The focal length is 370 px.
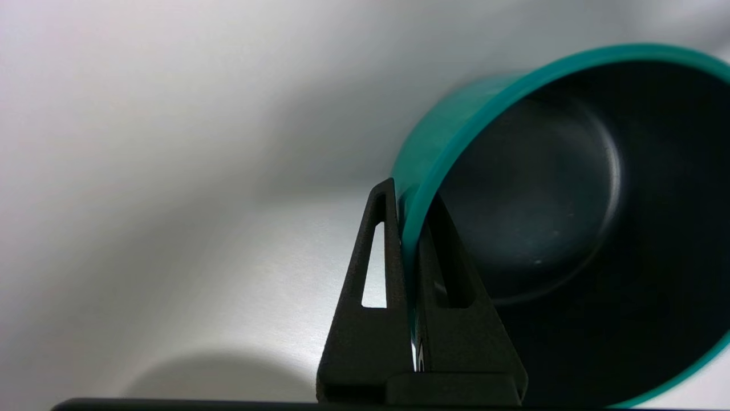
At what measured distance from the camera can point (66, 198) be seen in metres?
0.145

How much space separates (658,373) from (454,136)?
9.3 cm

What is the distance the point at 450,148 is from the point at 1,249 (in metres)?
0.178

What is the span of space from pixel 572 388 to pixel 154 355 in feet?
0.561

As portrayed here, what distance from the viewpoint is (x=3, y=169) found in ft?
0.451

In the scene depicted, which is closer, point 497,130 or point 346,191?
point 497,130

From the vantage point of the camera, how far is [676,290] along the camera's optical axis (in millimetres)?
112

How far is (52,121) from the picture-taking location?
0.136 meters

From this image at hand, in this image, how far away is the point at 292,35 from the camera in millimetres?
144

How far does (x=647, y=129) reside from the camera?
4.38 inches

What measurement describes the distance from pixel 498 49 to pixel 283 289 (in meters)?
0.143

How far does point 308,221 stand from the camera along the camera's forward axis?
166 mm

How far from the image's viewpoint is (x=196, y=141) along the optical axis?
0.148 metres

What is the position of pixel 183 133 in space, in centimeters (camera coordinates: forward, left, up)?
(14.7, 7.3, 3.0)

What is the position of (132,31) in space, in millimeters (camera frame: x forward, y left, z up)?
(134, 86, 65)

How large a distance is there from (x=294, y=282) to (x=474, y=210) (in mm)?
90

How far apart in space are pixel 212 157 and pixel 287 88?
0.041 meters

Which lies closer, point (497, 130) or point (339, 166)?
point (497, 130)

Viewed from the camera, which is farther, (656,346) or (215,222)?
(215,222)

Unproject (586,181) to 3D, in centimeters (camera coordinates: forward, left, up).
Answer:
(12.9, -7.6, 1.0)

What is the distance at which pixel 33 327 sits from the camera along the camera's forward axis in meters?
0.156
